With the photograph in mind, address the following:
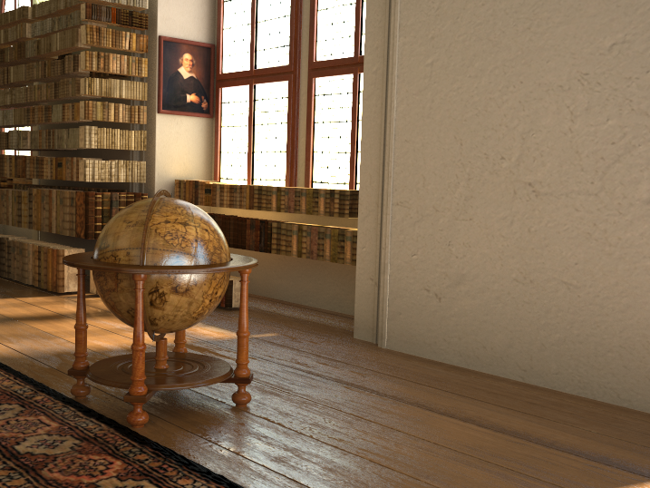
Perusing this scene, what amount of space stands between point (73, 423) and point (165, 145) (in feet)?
20.7

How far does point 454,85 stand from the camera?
676cm

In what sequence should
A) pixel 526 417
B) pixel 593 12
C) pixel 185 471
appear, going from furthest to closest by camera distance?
pixel 593 12 > pixel 526 417 > pixel 185 471

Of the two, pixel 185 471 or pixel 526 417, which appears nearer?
pixel 185 471

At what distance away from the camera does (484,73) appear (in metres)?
6.53

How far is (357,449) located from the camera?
463cm

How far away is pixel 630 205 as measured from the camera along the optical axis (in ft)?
18.5

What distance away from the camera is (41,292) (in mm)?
10119

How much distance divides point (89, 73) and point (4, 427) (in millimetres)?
6477

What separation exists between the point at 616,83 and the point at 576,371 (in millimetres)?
2111

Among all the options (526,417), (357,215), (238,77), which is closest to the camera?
(526,417)

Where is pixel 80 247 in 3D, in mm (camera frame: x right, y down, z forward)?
(-3691, 48, 12114)

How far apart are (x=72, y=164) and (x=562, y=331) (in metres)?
6.77

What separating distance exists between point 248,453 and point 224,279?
48.9 inches

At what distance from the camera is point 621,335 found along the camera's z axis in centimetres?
572

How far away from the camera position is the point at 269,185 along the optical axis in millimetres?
10238

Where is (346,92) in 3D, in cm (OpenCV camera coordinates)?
(25, -171, 914)

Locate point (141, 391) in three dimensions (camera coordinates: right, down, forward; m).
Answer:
(-1.11, 0.89, 4.85)

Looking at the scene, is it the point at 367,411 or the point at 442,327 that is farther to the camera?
the point at 442,327

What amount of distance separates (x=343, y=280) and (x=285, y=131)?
2069mm

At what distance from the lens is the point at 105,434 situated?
15.3ft

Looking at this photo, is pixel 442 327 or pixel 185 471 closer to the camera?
pixel 185 471

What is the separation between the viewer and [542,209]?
243 inches
